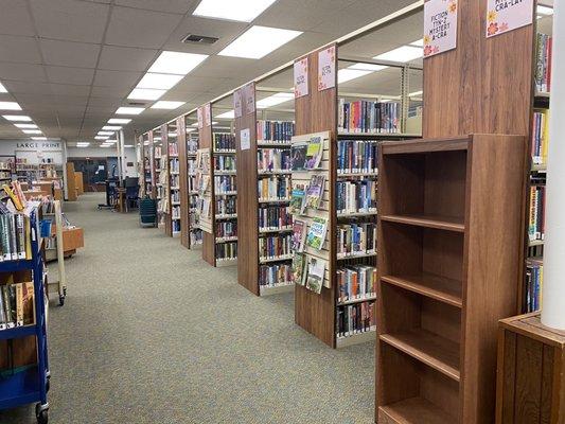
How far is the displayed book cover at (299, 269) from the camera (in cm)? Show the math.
Endpoints: (300, 253), (298, 284)
Real size ≈ 26.7 cm
Apparent size = √((300 − 298)² + (284 − 253)²) = 31 px
Focal length ≈ 420 px
Depth = focal length × real size ÷ apparent size = 420 × 26.7 ÷ 31 = 361.7 cm
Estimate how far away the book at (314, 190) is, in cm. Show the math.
Endpoints: (319, 175), (311, 208)
Real size ≈ 27.4 cm
Apparent size = √((319 − 311)² + (208 − 175)²) = 34 px
Depth = focal length × real size ÷ apparent size = 420 × 27.4 ÷ 34 = 338.5 cm
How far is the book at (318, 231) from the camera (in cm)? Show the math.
Endpoints: (322, 217), (315, 250)
Real size ≈ 26.7 cm
Apparent size = √((322 − 315)² + (250 − 217)²) = 34 px
Depth = focal length × real size ÷ apparent size = 420 × 26.7 ÷ 34 = 329.8 cm
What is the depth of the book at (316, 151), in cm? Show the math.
Endpoints: (316, 136), (312, 169)
Real size ≈ 26.6 cm
Apparent size = √((316 − 312)² + (169 − 136)²) = 33 px
Depth = focal length × real size ÷ apparent size = 420 × 26.6 ÷ 33 = 338.5 cm
